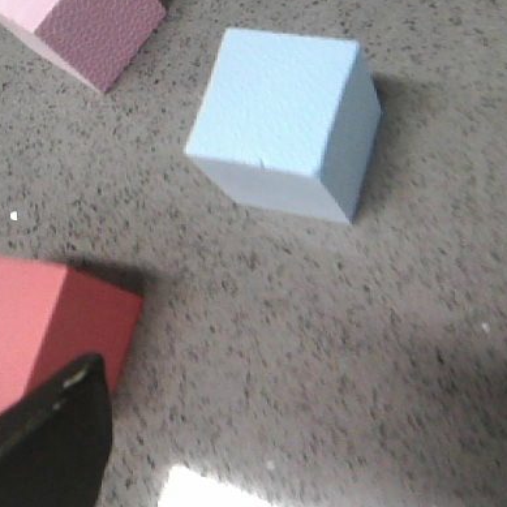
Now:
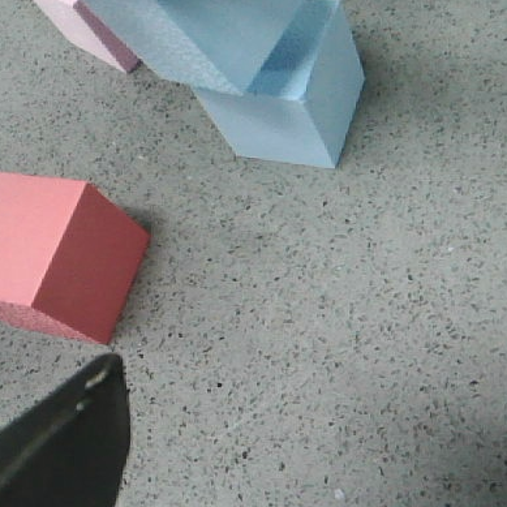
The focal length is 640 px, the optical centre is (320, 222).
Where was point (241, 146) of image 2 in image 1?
[242, 197]
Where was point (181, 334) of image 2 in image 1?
[186, 419]
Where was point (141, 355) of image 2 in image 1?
[143, 442]
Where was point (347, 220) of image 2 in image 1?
[366, 288]
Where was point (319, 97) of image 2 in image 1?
[335, 160]
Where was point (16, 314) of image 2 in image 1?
hidden
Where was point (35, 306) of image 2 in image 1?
hidden
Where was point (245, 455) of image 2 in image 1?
out of view
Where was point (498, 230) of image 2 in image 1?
out of view
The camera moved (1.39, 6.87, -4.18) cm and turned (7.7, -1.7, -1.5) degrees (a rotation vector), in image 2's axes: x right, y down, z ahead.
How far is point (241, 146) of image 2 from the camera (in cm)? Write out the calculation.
Match in image 1: (242, 197)
Lens distortion: small
Corrected for the turn = (242, 197) rotated by (-7.7, 1.7, 1.5) degrees = (261, 281)
Disparity in y = 281 − 146 = 135 px
Pixels from centre = 281 − 222 = 59 px
Depth = (focal length × move down − pixels from centre × move ahead) ÷ disparity = (640 × 6.87 − 59 × (-4.18)) ÷ 135 = (4396.8 − (-246.62)) ÷ 135 = 4643.42 ÷ 135 = 34.4 cm
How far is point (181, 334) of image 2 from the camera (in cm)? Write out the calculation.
Match in image 1: (186, 419)
Lens distortion: small
Corrected for the turn = (186, 419) rotated by (-7.7, 1.7, 1.5) degrees = (193, 513)
Disparity in y = 513 − 334 = 179 px
Pixels from centre = 513 − 222 = 291 px
Depth = (focal length × move down − pixels from centre × move ahead) ÷ disparity = (640 × 6.87 − 291 × (-4.18)) ÷ 179 = (4396.8 − (-1216.38)) ÷ 179 = 5613.18 ÷ 179 = 31.4 cm
